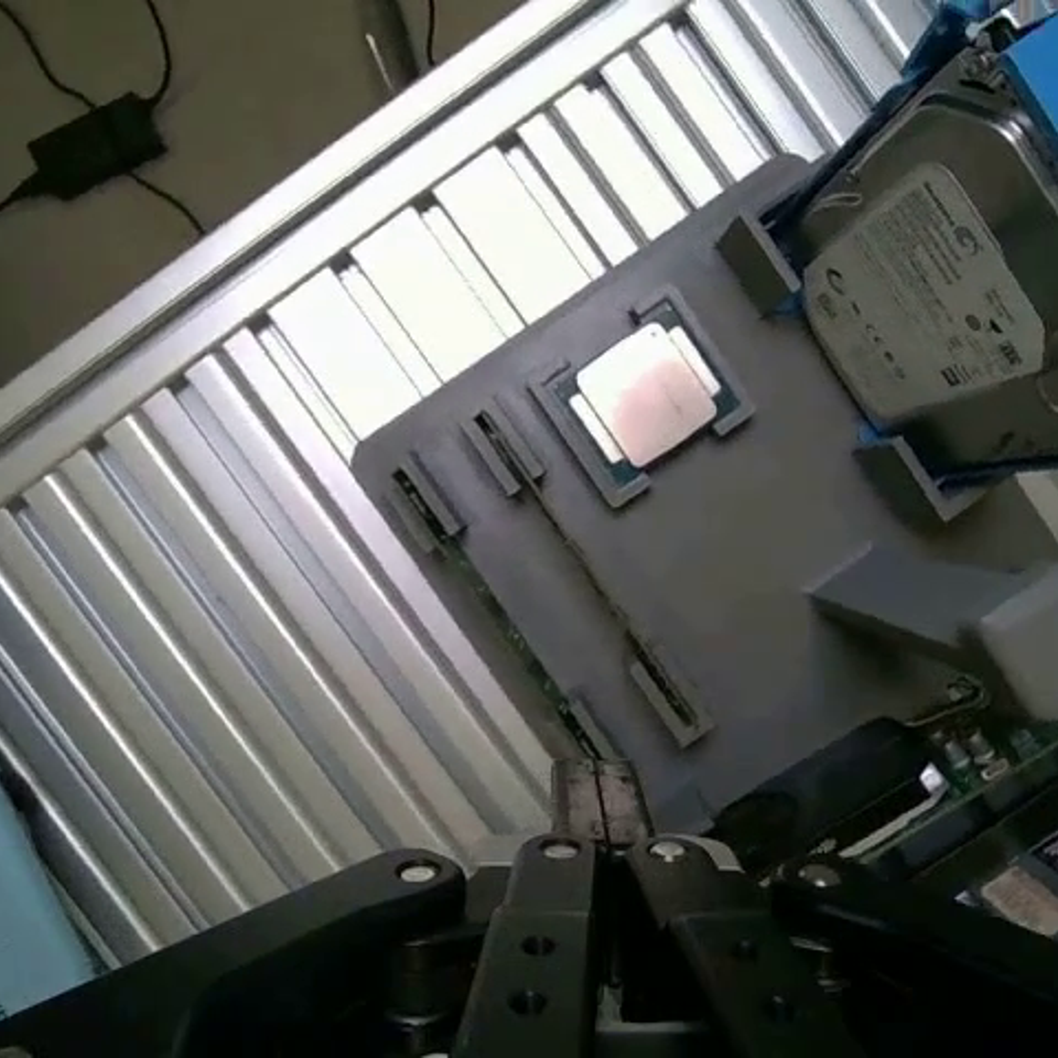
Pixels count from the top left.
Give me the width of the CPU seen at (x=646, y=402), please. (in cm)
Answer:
4.4 centimeters
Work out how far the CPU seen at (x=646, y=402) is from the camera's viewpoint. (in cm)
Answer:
31.4 centimeters
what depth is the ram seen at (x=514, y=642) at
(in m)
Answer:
0.334 meters
